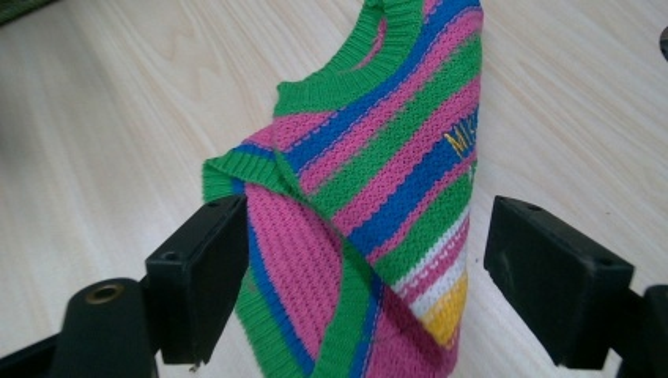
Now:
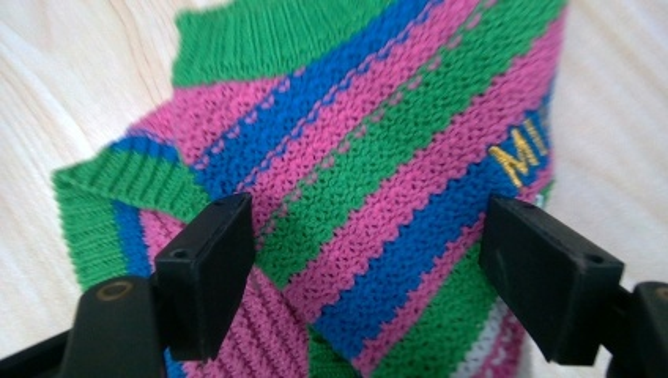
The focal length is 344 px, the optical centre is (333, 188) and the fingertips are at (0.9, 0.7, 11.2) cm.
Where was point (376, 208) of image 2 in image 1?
[384, 176]
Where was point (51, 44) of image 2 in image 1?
[199, 98]
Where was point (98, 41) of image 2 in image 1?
[225, 96]
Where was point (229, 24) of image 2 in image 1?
[306, 86]
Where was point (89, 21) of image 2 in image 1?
[221, 86]
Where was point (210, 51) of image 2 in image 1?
[296, 99]
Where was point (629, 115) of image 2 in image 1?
[526, 133]
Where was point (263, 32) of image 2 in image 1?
[324, 90]
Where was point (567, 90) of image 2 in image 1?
[486, 115]
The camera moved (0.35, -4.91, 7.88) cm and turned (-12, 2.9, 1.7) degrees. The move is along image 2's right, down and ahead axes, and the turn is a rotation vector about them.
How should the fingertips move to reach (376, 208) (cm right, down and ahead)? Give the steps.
Match in image 1: (384, 176)
Lens distortion: small
With the camera's turn undone = (384, 176) rotated by (12, -2.9, -1.7) degrees = (366, 101)
Parallax in y = 101 - 208 = -107 px
Pixels from centre = 101 - 188 = -87 px
Depth = (focal length · move down - pixels from centre · move ahead) / parallax = (344 · (-4.91) - (-87) · 7.88) / (-107) = (-1689.04 - (-685.56)) / (-107) = -1003.48 / (-107) = 9.4 cm
Right of the camera = (x - centre x) · depth / focal length = (376 - 333) · 9.4 / 344 = 1.2 cm
Down from the camera = (y - centre y) · depth / focal length = (208 - 188) · 9.4 / 344 = 0.5 cm
From the fingertips = (right, down, depth) - fingertips = (1.2, 0.5, 9.4) - (0.9, 0.7, 11.2) = (0.3, -0.2, -1.8) cm
Between the fingers? yes
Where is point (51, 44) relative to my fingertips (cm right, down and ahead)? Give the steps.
Match in image 1: (199, 98)
Lens distortion: small
With the camera's turn undone = (199, 98) rotated by (12, -2.9, -1.7) degrees = (162, 17)
Parallax in x = 162 - 51 = 111 px
Pixels from centre = 162 - 333 = -171 px
Depth = (focal length · move right - pixels from centre · move ahead) / parallax = (344 · 0.35 - (-171) · 7.88) / 111 = (120.4 - (-1347.48)) / 111 = 1467.88 / 111 = 13.2 cm
Right of the camera ≈ -11.0 cm
Down from the camera ≈ -5.6 cm
From the fingertips = (right, down, depth) - fingertips = (-11.0, -5.6, 13.2) - (0.9, 0.7, 11.2) = (-11.9, -6.3, 2.0) cm
Between the fingers? no
